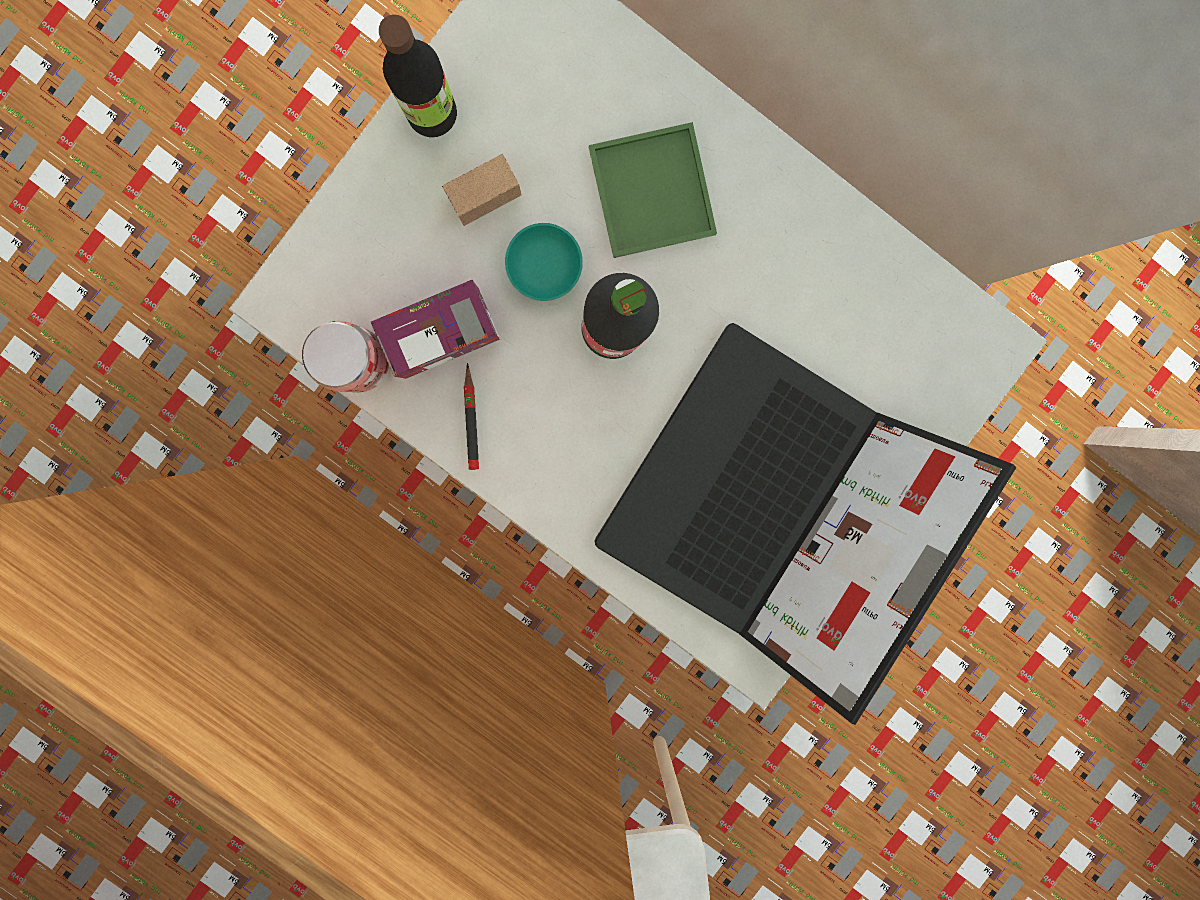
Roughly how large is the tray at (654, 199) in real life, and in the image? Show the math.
Real size ≈ 13.7 cm
Edge pixels: (640, 134), (665, 246)
Size in pixels = √((665 − 640)² + (246 − 134)²) = 115 px
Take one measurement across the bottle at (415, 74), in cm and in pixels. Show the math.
Real size ≈ 5.6 cm
Edge pixels: (390, 87), (439, 63)
Size in pixels = √((439 − 390)² + (87 − 63)²) = 55 px
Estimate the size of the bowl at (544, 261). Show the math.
Real size ≈ 9.1 cm
Edge pixels: (544, 223), (544, 300)
Size in pixels = 300 − 223 = 77 px
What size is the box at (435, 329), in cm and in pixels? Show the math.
Real size ≈ 12.4 cm
Edge pixels: (384, 351), (486, 309)
Size in pixels = √((486 − 384)² + (351 − 309)²) = 110 px
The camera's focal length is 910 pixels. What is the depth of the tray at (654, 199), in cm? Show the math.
Depth = focal length × real size / size in pixels = 910 × 13.7 / 115 = 108.4 cm
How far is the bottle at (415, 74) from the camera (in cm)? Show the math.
Depth = focal length × real size / size in pixels = 910 × 5.6 / 55 = 92.7 cm
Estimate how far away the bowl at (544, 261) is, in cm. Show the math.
Depth = focal length × real size / size in pixels = 910 × 9.1 / 77 = 107.5 cm
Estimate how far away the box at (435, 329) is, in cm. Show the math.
Depth = focal length × real size / size in pixels = 910 × 12.4 / 110 = 102.6 cm
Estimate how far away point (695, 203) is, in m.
1.092
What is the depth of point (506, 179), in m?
1.033
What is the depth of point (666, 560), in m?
1.101
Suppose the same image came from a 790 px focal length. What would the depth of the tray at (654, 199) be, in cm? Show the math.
Depth = focal length × real size / size in pixels = 790 × 13.7 / 115 = 94.1 cm
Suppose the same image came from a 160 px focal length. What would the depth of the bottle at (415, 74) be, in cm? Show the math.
Depth = focal length × real size / size in pixels = 160 × 5.6 / 55 = 16.3 cm
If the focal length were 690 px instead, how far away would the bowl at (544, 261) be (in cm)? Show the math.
Depth = focal length × real size / size in pixels = 690 × 9.1 / 77 = 81.5 cm
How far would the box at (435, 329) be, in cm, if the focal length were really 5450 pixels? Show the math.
Depth = focal length × real size / size in pixels = 5450 × 12.4 / 110 = 614.4 cm
